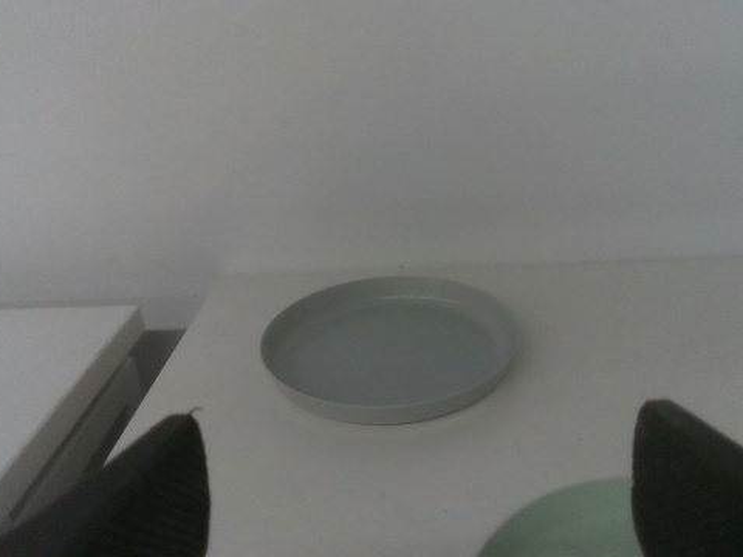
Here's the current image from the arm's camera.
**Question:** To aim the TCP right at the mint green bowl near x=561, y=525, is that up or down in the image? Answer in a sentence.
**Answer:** Aiming the end effector at the mint green bowl near x=561, y=525 requires, in the camera image, a move down.

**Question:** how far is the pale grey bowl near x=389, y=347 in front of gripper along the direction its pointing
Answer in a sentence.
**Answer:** Moving straight along its axis, the tool tip reaches the level of the pale grey bowl near x=389, y=347 after 371 mm.

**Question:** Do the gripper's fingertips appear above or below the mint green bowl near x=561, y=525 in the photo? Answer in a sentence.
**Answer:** The gripper's fingertips appear above the mint green bowl near x=561, y=525 in the photo.

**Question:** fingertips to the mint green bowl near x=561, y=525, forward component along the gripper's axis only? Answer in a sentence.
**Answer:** To be level with the mint green bowl near x=561, y=525, the gripper must still advance 184 mm.

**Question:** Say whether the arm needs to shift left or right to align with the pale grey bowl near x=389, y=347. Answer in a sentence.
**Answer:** Relative to the end effector, the pale grey bowl near x=389, y=347 falls on the left.

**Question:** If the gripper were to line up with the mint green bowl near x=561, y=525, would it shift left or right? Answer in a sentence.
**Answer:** The mint green bowl near x=561, y=525 is positioned to the gripper's right.

